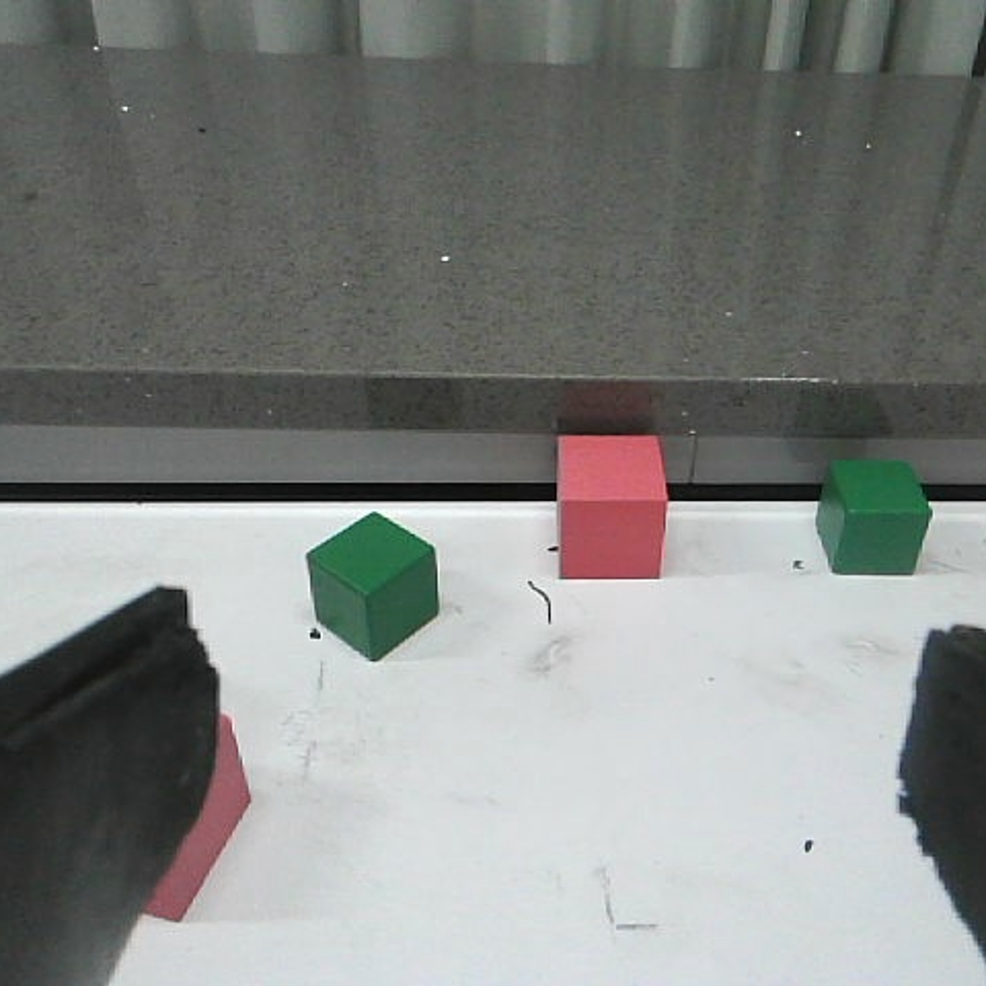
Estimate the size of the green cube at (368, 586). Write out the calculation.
Real size: about 7.2 cm
Edges: (321, 623), (425, 543)
Apparent size = sqrt((425 - 321)^2 + (623 - 543)^2) = 131 px
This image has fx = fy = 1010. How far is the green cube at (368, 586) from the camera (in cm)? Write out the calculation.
Distance from the camera = focal length * real size / apparent size = 1010 * 7.2 / 131 = 55.5 cm
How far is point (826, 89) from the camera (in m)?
1.059
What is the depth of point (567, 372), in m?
0.584
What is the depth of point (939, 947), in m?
0.412
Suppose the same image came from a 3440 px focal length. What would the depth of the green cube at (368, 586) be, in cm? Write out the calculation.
Distance from the camera = focal length * real size / apparent size = 3440 * 7.2 / 131 = 189.1 cm
